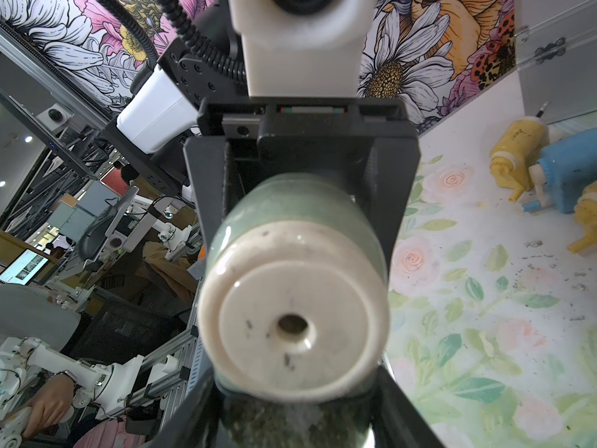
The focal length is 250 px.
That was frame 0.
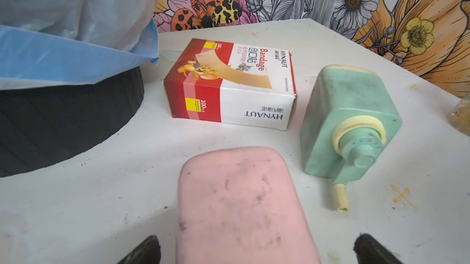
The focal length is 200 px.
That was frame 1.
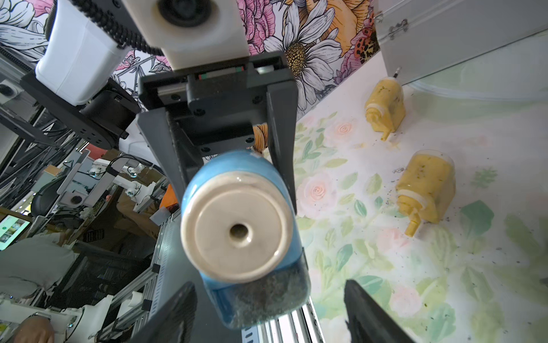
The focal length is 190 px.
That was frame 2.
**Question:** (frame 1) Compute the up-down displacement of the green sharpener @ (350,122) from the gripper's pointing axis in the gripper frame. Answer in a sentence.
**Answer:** Offset is 3.2 centimeters up.

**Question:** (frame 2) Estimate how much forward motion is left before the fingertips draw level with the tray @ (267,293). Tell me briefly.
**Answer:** 0.6 centimeters more.

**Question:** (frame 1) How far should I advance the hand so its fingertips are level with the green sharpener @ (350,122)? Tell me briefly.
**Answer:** 6.5 centimeters more.

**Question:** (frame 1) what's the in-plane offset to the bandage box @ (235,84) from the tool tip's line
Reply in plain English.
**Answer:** Needs 2.7 centimeters to the left and 3.7 centimeters up to point at the bandage box @ (235,84).

